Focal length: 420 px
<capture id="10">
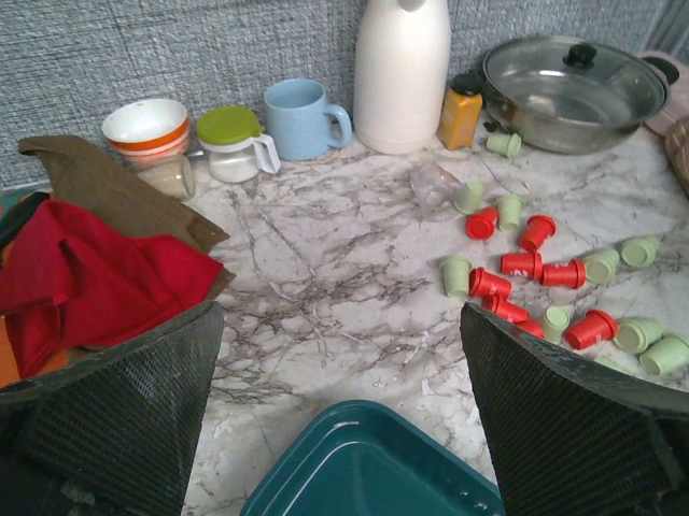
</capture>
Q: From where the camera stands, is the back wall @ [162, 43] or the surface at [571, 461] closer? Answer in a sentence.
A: The surface at [571, 461] is closer.
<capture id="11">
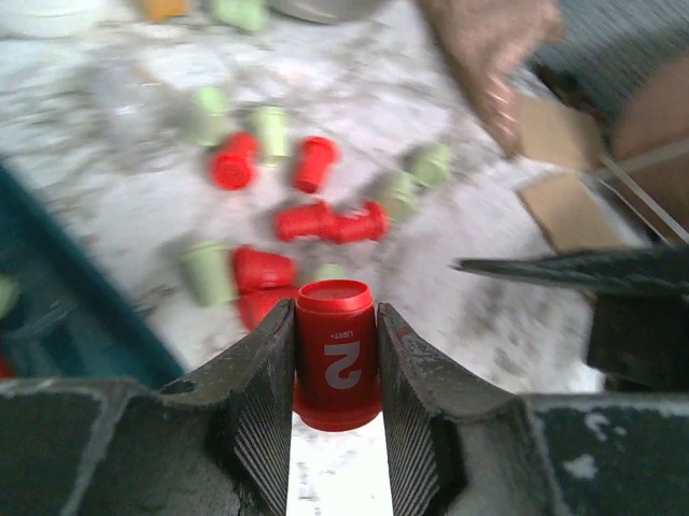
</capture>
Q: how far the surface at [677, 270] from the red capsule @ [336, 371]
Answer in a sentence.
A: It's about 14.1 cm.
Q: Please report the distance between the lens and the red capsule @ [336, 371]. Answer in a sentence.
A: I'd estimate 12.5 cm.
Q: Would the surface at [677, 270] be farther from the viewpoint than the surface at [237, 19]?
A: no
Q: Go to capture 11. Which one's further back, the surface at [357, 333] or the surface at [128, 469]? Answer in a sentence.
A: The surface at [357, 333] is further away.
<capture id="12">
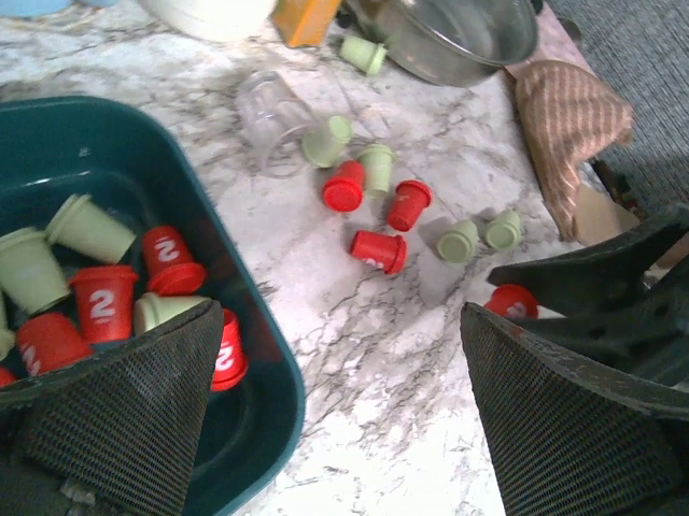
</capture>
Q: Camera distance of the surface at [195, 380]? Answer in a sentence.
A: The depth is 12.6 cm.
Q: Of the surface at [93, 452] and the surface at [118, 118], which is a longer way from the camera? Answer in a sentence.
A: The surface at [118, 118] is more distant.
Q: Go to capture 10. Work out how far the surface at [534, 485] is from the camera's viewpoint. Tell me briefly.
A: Somewhere near 8.9 cm.
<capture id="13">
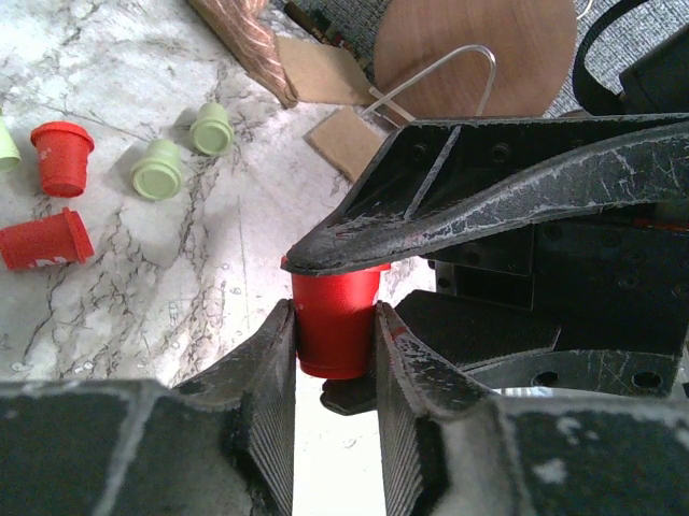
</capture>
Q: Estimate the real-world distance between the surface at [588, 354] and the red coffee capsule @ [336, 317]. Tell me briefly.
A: About 9.0 cm.
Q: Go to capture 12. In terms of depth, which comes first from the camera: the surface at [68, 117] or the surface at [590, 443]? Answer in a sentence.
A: The surface at [590, 443] is the nearer one.
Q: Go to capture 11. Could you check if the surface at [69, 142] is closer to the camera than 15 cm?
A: no
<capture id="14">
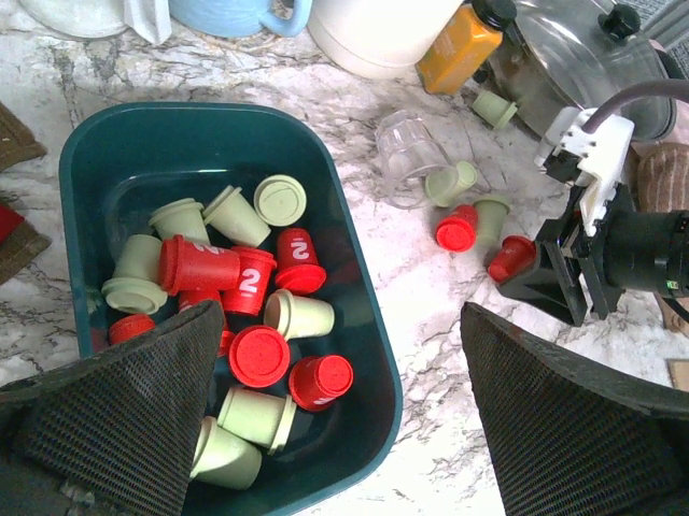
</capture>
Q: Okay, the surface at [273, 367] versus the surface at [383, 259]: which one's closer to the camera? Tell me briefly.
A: The surface at [273, 367], it seems.
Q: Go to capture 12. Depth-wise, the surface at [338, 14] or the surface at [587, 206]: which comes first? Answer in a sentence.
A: Pretty sure it's the surface at [338, 14].
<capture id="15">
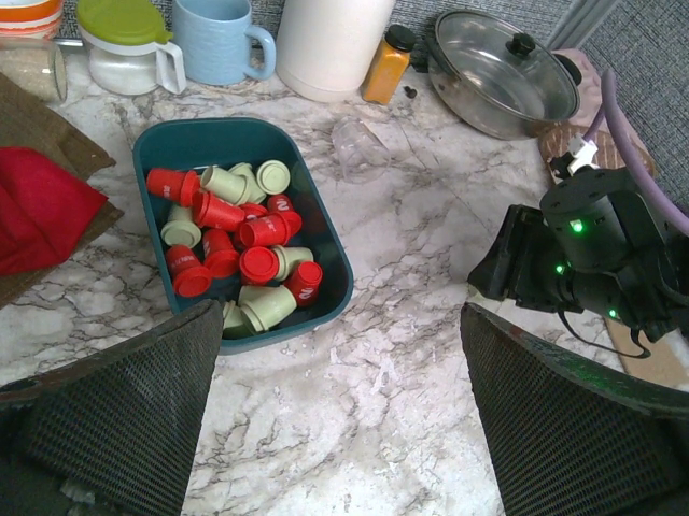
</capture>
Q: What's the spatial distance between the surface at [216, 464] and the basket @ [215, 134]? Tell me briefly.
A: Straight line: 32.0 cm.
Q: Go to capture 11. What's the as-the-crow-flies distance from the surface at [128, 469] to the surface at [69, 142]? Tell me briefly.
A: Around 35.3 cm, point to point.
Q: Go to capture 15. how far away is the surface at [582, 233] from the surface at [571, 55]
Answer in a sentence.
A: It comes to 69.3 cm.
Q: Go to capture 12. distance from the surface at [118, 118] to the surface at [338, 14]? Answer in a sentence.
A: I get 32.4 cm.
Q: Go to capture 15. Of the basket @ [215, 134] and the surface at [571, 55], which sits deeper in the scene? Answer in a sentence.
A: The surface at [571, 55] is the more distant one.
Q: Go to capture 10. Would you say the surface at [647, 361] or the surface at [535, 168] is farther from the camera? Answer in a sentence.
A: That's the surface at [535, 168].
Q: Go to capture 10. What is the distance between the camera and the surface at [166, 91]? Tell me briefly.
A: Somewhere near 61.2 cm.
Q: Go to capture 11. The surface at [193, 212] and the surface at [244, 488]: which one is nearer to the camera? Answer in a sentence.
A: The surface at [244, 488] is nearer.
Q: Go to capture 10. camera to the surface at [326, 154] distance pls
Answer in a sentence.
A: That's 65.4 cm.
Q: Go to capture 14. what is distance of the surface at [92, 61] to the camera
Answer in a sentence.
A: I'd say 31.8 cm.
